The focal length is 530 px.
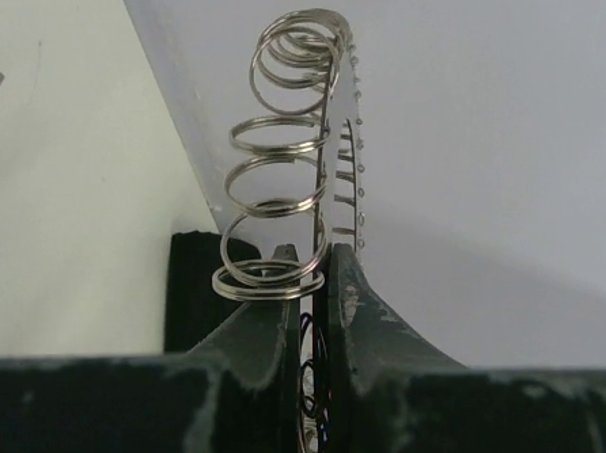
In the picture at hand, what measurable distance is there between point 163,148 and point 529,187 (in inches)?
17.24

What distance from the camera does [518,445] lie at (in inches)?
1.21

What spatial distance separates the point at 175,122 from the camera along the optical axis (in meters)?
0.642

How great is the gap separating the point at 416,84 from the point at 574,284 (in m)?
0.362

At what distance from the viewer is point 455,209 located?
668 millimetres

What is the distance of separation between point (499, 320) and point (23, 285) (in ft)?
2.032

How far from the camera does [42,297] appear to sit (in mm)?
430

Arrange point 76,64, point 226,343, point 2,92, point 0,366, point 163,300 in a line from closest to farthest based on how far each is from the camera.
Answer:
point 0,366, point 226,343, point 2,92, point 76,64, point 163,300

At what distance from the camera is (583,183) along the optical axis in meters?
0.612

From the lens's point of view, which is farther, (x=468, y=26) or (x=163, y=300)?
(x=163, y=300)

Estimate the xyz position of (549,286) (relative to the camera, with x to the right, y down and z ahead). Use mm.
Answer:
(337, 83, 716)

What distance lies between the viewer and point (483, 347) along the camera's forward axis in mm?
809

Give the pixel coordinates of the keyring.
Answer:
(277, 159)

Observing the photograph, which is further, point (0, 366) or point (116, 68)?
point (116, 68)

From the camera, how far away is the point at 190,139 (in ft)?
2.178

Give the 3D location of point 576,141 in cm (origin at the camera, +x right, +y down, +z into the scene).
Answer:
(31.1, -9.6, 58.2)

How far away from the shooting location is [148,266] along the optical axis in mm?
569

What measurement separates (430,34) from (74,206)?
388 millimetres
